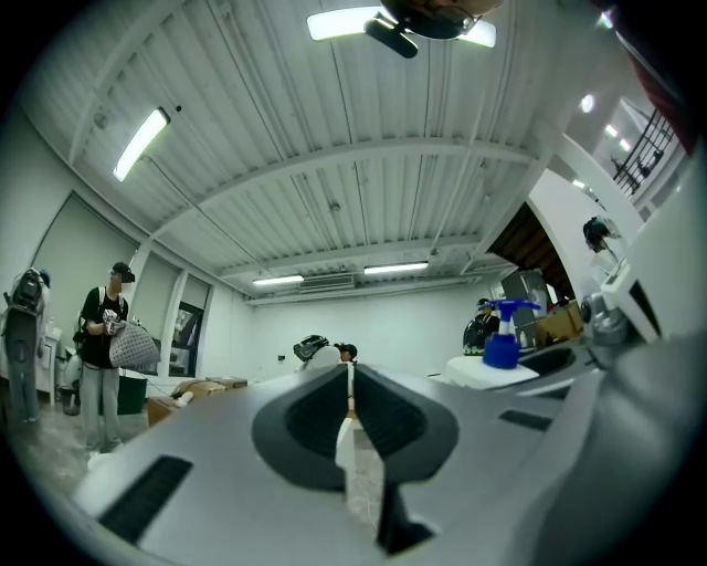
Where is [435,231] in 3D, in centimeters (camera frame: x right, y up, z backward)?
(135.7, 84.6, -251.5)

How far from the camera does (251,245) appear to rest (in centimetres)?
261.5

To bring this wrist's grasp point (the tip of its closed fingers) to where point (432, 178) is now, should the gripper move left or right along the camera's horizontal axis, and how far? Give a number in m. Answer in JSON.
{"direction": "right", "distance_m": 0.916}

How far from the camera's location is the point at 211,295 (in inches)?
120.25

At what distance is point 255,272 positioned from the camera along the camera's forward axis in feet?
10.138

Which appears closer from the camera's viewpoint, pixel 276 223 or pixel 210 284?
pixel 276 223

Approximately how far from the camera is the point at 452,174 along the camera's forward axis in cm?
156.6

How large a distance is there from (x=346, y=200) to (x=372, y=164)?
1.870 feet

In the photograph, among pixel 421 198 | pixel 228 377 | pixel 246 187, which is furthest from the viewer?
pixel 228 377

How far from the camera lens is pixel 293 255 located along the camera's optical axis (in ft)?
9.735

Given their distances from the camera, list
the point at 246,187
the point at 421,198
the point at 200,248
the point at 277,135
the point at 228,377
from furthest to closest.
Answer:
the point at 228,377 → the point at 200,248 → the point at 421,198 → the point at 246,187 → the point at 277,135

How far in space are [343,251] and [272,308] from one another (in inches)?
107.42

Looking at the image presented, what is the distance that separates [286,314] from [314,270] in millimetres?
1515

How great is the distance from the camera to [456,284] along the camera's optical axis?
12.246ft

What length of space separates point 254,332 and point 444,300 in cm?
494.5

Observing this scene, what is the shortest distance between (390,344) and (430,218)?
2659 mm

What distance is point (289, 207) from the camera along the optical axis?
6.503 ft

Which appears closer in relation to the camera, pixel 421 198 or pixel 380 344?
pixel 421 198

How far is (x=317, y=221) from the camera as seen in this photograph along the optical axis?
89.02 inches

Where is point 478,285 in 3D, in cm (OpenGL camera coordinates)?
(317.7, -7.6, -363.3)

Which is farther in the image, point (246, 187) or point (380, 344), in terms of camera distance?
point (380, 344)

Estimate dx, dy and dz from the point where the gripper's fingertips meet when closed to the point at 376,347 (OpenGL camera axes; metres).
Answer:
(0.494, -1.384, -3.407)

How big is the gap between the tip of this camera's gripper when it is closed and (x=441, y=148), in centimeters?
185.2

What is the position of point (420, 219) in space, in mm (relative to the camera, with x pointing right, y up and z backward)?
(990, 939, -2277)

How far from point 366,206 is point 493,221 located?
205.1 cm

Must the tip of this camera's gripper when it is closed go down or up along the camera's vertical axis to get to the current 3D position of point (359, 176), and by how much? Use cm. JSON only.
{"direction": "up", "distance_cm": 123.4}

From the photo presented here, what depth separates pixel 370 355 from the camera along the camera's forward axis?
136.76 inches
